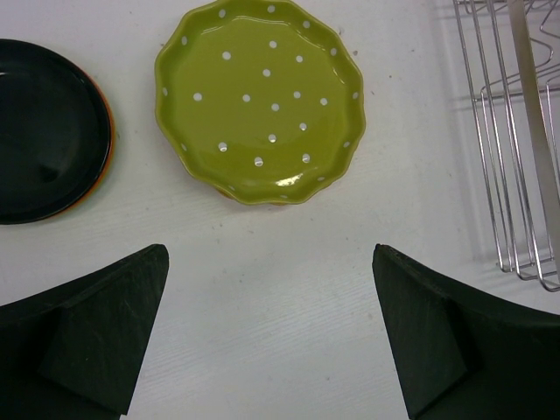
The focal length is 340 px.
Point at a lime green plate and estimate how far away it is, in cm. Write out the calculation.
Pixel: (259, 107)
Endpoints: (157, 101), (362, 101)
Size in pixels = 362 - 157 = 205 px
Real size ≈ 18.7 cm
Depth = focal length * real size / size in pixels = 340 * 18.7 / 205 = 31.0 cm
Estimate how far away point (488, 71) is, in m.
0.398
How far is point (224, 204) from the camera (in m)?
0.331
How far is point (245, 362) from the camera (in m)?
0.333
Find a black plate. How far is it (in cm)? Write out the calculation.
Pixel: (55, 115)
Endpoints: (55, 213), (56, 53)
Size in pixels = sqrt((56 - 55)^2 + (213 - 53)^2) = 160 px
Real size ≈ 13.1 cm
Depth = focal length * real size / size in pixels = 340 * 13.1 / 160 = 27.8 cm
